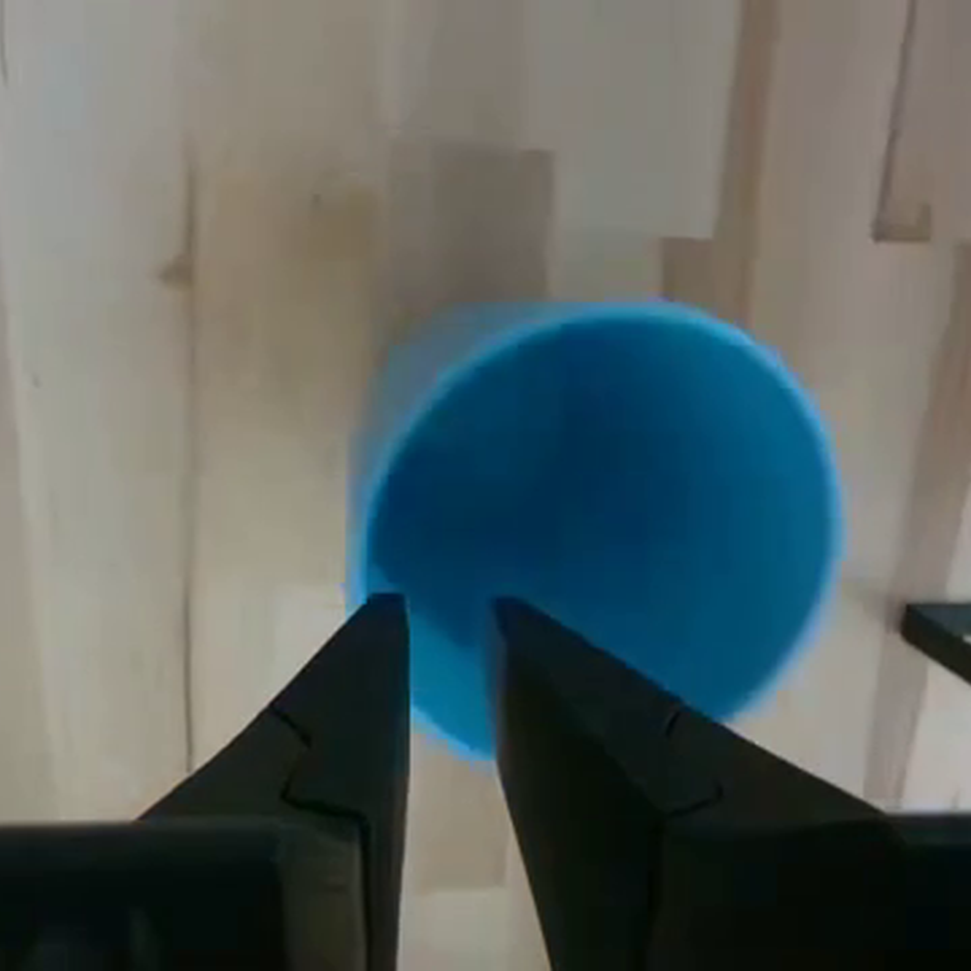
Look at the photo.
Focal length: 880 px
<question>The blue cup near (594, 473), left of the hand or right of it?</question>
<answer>right</answer>
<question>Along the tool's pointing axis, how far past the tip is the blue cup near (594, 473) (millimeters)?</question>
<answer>109</answer>
